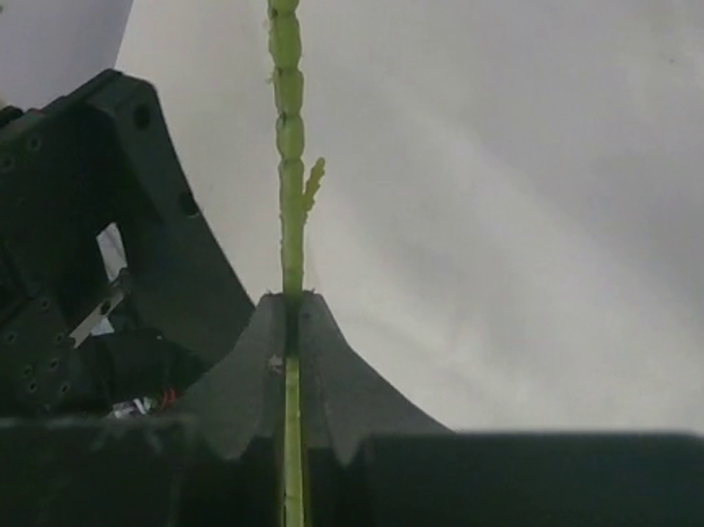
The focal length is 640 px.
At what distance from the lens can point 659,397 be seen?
30.5 cm

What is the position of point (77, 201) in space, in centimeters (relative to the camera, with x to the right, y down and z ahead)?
(-8.6, -1.9, 19.2)

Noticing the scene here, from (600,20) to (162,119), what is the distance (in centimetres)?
21.9

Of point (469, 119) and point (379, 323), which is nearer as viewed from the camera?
point (469, 119)

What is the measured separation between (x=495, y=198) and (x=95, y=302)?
0.709ft

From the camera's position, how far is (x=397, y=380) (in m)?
0.407

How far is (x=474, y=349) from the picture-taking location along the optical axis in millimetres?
368

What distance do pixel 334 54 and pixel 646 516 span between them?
16.30 inches

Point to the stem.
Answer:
(286, 108)

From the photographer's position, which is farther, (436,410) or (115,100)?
(436,410)

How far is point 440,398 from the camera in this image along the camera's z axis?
0.387m

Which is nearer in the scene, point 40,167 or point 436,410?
point 40,167

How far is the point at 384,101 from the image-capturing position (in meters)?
0.393

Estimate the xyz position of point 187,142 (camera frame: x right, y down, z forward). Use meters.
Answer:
(-0.144, -0.105, 0.541)

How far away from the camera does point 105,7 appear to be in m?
0.659

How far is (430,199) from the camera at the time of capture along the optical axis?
37.8 cm

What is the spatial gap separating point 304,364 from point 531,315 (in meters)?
0.263

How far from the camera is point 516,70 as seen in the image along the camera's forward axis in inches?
13.16
